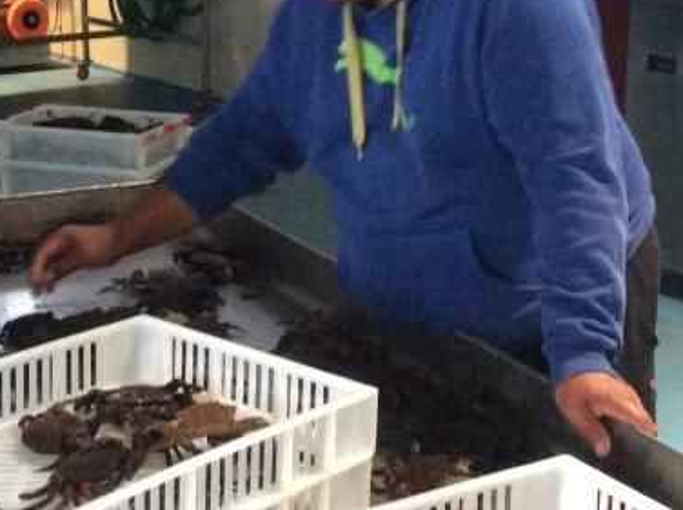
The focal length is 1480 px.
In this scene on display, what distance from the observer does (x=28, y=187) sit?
4739 mm

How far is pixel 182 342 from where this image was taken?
1.68 m

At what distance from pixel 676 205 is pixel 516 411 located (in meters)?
3.08

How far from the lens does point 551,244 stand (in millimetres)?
1706

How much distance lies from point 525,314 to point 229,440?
22.9 inches

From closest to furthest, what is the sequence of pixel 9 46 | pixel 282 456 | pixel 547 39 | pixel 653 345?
pixel 282 456 < pixel 547 39 < pixel 653 345 < pixel 9 46

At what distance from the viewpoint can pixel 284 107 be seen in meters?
2.10

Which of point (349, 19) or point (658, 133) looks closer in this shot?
point (349, 19)

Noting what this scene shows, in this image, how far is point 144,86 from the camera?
25.6 feet

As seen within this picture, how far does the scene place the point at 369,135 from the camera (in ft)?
6.34

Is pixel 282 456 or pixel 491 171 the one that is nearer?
pixel 282 456

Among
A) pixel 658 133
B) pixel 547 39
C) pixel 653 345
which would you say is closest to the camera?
pixel 547 39

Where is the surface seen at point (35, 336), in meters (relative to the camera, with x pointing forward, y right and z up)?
(1.88, -0.38, -0.10)

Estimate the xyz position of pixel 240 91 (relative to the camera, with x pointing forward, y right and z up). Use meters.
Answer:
(2.13, -0.15, 0.24)

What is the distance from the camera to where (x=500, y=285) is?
1.91 meters

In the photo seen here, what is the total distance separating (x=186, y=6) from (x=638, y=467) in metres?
6.34

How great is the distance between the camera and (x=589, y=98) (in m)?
1.72

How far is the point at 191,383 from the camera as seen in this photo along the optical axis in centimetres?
165

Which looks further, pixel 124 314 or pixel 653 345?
pixel 653 345

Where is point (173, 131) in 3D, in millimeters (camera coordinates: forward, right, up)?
(4631, -526, 387)

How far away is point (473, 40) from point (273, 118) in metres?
0.45

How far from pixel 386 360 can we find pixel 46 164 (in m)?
3.01

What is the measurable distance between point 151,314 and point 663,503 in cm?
78
